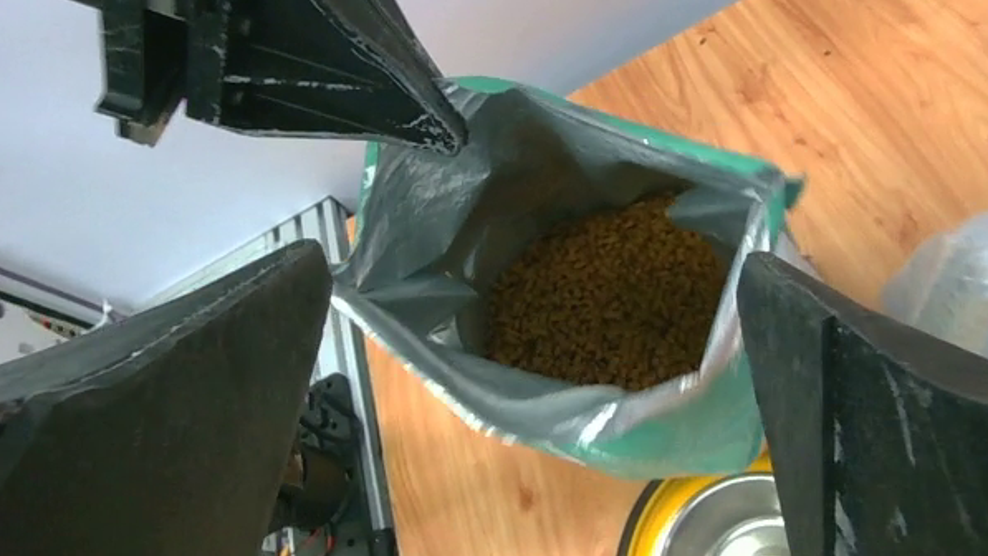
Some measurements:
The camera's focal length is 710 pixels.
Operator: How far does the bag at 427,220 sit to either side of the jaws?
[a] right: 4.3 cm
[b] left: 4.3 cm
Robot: b
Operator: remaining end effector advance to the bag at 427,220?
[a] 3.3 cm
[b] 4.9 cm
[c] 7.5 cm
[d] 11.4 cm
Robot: c
